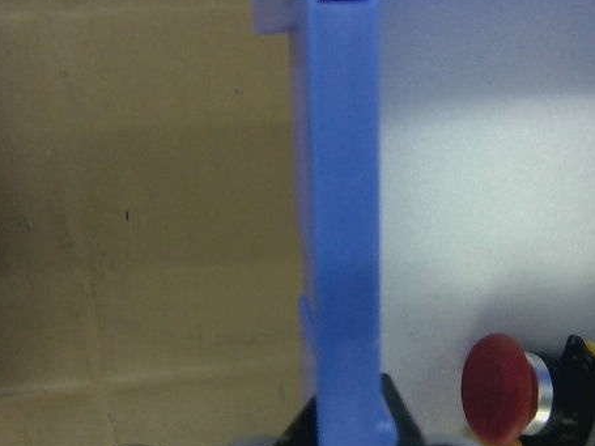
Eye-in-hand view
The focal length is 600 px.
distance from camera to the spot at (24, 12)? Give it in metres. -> About 0.342 m.
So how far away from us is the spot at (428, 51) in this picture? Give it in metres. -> About 0.200 m.
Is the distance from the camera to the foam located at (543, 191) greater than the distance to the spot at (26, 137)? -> No.
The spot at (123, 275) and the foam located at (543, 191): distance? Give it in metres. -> About 0.268 m.
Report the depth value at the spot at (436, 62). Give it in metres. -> About 0.201 m.
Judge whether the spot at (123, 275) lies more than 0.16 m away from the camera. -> Yes.
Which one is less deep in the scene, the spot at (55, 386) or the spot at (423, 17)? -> The spot at (423, 17).
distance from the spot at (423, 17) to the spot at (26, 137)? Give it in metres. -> About 0.262 m.
